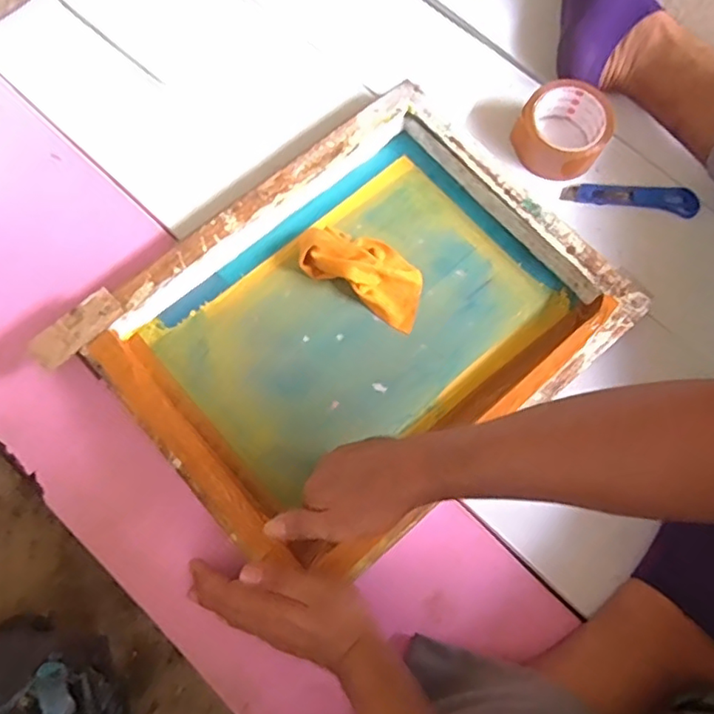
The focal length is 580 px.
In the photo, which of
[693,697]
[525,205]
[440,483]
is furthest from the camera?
[525,205]

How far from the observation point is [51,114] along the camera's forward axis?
2.177 ft

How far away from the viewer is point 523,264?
643 millimetres

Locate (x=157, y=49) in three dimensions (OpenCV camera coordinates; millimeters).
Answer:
(-234, -361, 686)

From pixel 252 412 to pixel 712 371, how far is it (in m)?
0.469

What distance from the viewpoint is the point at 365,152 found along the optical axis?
631 mm

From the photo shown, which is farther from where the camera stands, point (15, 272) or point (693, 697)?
point (15, 272)

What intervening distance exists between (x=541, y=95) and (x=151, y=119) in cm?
43.6

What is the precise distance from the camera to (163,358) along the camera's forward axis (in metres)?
0.597

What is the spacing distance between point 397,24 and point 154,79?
30.1 centimetres

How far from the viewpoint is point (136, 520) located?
1.782 ft

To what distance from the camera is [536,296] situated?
24.55 inches

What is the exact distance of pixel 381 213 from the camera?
2.107 ft

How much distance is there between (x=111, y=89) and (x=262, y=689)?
25.76 inches

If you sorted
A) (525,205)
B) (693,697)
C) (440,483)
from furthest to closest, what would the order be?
(525,205)
(693,697)
(440,483)

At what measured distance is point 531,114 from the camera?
2.061 ft

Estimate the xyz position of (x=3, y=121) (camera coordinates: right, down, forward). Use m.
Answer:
(-0.398, -0.265, 0.657)

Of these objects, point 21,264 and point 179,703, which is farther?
point 21,264

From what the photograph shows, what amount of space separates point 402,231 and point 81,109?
0.394 m

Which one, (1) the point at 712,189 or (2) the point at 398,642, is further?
(1) the point at 712,189

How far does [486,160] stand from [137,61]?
42.0cm

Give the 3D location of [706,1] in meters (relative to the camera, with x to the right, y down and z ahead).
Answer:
(0.443, -0.449, 0.739)

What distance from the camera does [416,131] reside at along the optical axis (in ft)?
2.163
